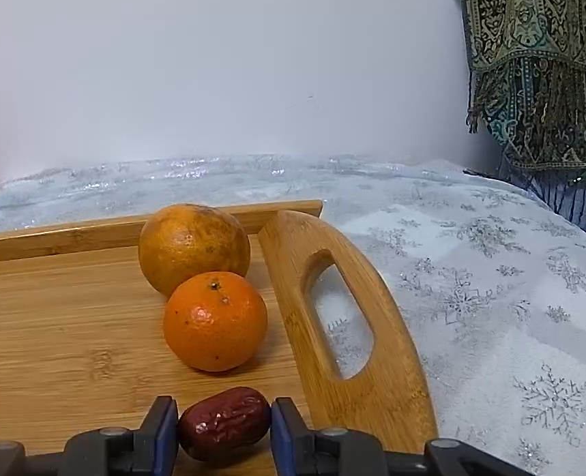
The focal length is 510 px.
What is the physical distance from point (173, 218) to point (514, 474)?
0.616 ft

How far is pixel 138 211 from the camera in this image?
1.373ft

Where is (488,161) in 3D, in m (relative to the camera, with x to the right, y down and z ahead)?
(0.309, -0.123, 0.753)

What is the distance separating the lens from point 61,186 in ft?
1.584

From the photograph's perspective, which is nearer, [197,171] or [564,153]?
[197,171]

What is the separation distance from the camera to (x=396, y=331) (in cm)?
17.5

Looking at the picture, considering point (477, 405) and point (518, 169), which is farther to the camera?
point (518, 169)

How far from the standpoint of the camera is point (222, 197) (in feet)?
1.440

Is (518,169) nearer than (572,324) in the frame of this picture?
No

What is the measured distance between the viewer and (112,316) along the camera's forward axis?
9.38 inches

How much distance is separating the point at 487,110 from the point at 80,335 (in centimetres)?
53.3

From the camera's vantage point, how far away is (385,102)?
0.696 m

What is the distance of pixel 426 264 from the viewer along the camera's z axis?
312 millimetres

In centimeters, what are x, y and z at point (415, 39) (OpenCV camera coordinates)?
(17.8, -28.0, 66.8)

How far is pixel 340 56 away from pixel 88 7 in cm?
34.1

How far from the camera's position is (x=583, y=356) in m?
0.226

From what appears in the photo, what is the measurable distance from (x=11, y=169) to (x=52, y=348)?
530 millimetres

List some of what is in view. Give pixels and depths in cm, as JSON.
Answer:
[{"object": "snowflake tablecloth", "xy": [572, 342], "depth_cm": 23.8}]
